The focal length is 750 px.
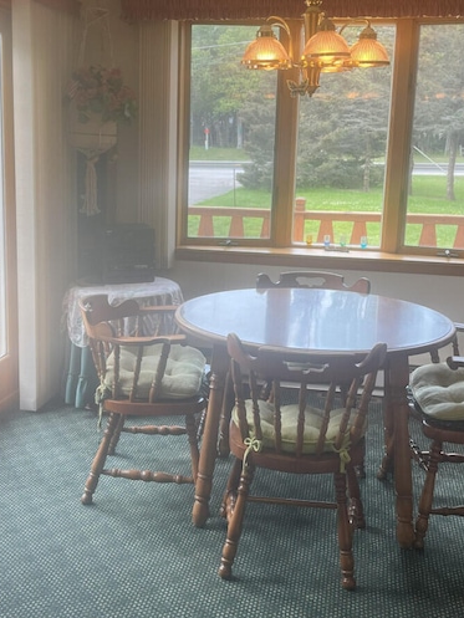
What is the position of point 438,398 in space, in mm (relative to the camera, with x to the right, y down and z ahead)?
(762, 330, 2825)

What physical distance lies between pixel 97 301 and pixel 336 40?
1341mm

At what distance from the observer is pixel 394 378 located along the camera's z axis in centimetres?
268

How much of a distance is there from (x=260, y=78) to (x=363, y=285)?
1.50 m

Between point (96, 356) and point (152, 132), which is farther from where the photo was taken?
point (152, 132)

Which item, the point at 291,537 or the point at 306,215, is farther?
the point at 306,215

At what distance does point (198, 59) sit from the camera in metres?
4.32

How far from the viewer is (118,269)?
3997 millimetres

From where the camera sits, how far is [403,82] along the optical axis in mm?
4180

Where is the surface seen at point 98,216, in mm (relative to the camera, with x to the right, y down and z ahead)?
(-756, -523, 4222)

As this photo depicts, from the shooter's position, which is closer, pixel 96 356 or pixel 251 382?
pixel 251 382

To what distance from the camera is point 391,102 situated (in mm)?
4219

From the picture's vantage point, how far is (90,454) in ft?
11.2

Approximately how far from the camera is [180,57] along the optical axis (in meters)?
4.31

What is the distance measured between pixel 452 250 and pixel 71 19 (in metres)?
2.48

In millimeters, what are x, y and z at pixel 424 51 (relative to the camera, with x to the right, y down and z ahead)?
(1057, -1416, 4142)

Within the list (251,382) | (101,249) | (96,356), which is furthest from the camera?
(101,249)

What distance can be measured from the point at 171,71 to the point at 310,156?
0.93 metres

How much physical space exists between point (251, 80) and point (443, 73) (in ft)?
3.47

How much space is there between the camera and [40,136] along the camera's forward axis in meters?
3.70

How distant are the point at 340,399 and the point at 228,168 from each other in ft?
5.52

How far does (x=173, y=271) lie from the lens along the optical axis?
175 inches

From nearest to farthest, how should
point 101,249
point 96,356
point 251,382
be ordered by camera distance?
point 251,382 < point 96,356 < point 101,249
